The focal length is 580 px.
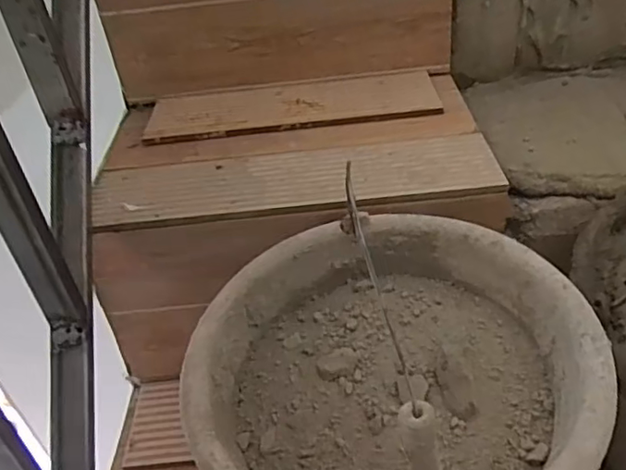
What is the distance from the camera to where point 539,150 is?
1.981 ft

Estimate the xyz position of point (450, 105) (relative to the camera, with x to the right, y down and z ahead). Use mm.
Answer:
(154, -145, 644)

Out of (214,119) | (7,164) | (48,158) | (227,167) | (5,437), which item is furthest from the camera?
(214,119)

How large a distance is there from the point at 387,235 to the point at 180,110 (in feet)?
1.076

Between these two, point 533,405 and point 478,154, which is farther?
point 478,154

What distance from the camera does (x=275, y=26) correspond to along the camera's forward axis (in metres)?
0.694

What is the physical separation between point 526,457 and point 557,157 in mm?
320

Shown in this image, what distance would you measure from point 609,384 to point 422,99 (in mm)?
381

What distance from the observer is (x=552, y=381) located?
0.435 m

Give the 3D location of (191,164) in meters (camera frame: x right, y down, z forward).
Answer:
(-0.126, -0.074, 0.609)

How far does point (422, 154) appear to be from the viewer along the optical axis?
573mm

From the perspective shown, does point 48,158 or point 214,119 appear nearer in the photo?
point 48,158

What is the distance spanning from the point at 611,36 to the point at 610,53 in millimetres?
20

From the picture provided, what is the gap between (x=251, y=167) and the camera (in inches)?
23.39

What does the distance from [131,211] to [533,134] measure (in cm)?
42.7

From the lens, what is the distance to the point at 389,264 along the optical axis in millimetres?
519

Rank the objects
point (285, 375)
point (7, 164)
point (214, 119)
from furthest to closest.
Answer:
1. point (214, 119)
2. point (285, 375)
3. point (7, 164)

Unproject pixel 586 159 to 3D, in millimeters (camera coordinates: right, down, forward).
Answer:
(277, -76, 583)

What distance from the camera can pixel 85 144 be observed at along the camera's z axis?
54.3cm

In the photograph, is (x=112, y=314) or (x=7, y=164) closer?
(x=7, y=164)

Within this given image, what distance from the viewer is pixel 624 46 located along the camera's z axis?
0.714 meters

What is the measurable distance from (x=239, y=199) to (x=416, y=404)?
0.320 meters

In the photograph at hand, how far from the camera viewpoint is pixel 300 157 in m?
0.600
